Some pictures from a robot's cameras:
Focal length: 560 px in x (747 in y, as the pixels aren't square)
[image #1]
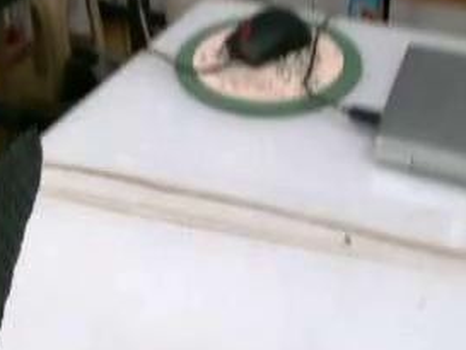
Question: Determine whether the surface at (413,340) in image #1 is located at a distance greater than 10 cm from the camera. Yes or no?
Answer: Yes

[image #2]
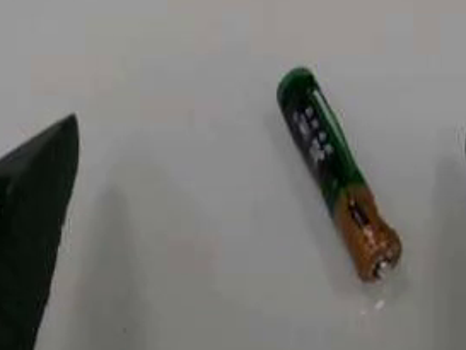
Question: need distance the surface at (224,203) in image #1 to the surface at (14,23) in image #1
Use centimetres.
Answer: 188.8

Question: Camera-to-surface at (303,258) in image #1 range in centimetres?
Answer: 41.2

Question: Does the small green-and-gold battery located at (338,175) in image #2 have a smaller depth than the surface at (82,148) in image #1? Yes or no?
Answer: Yes

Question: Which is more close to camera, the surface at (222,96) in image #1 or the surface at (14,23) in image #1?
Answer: surface at (222,96) in image #1

